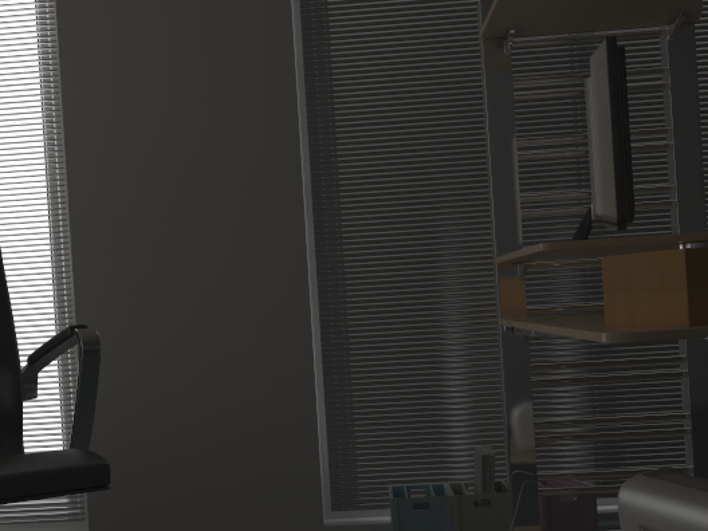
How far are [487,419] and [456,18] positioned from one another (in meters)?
1.36

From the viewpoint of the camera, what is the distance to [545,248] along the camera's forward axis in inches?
90.4

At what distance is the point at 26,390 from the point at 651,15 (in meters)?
1.76

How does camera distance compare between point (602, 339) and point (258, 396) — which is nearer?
point (602, 339)

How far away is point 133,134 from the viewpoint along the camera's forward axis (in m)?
4.01

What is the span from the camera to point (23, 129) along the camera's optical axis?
4197mm

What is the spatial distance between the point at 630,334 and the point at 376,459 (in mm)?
2398

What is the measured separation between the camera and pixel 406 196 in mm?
4067

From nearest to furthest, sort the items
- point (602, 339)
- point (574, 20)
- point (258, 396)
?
point (602, 339) < point (574, 20) < point (258, 396)

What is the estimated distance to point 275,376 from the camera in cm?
398

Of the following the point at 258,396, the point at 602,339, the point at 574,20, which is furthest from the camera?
the point at 258,396

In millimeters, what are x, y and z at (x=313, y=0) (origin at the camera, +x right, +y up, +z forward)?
(-142, 901, 4087)

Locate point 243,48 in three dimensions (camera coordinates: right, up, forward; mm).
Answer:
(-374, 728, 4015)

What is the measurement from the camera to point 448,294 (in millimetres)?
4056

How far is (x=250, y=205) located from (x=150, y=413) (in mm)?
780

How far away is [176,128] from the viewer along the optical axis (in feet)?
13.1

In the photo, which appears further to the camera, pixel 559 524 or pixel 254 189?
pixel 254 189

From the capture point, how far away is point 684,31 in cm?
315

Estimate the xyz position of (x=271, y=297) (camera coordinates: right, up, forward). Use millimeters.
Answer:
(-278, -106, 3989)

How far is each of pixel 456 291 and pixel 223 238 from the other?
81 centimetres

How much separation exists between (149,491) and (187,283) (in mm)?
717

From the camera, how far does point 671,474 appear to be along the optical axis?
229 cm
